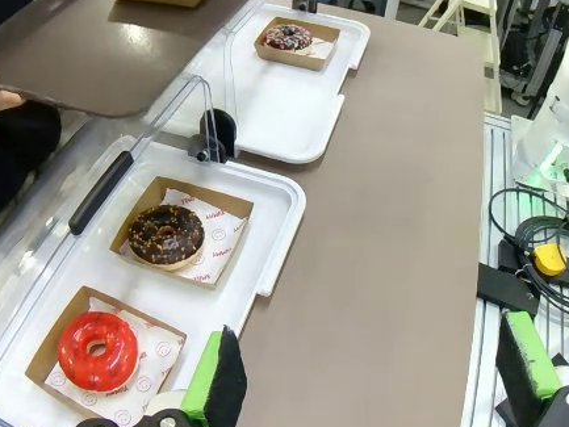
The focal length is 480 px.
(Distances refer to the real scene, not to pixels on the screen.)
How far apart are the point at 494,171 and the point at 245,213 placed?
59.2 cm

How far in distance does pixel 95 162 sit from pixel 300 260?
0.922 ft

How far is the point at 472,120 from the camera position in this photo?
31.40 inches

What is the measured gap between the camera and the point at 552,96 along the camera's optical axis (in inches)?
33.09

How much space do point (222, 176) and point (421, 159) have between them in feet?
1.02

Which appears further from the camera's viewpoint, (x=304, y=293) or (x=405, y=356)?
(x=304, y=293)

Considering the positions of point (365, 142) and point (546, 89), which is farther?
point (546, 89)

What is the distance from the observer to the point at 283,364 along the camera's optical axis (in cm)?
50.8

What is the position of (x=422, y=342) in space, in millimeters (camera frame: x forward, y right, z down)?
(532, 160, 153)

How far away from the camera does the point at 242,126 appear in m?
0.74

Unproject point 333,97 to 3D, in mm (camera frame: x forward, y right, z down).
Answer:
(793, 81, -197)

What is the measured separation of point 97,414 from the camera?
0.43 meters

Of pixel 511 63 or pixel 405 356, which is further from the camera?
pixel 511 63

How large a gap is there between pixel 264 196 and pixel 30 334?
13.84 inches

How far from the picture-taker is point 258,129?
738 mm

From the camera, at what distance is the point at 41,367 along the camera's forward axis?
459 mm

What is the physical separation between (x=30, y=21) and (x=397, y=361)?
61.1 centimetres

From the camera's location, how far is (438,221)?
64.9cm

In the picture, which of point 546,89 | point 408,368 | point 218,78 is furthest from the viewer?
point 546,89

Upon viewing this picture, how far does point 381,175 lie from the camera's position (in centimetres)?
69.9

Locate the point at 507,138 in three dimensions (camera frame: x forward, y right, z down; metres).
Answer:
(1.008, 0.515, -0.171)

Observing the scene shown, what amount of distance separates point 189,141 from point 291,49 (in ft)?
0.97

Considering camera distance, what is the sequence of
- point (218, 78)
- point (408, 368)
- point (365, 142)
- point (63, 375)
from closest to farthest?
point (63, 375)
point (408, 368)
point (218, 78)
point (365, 142)
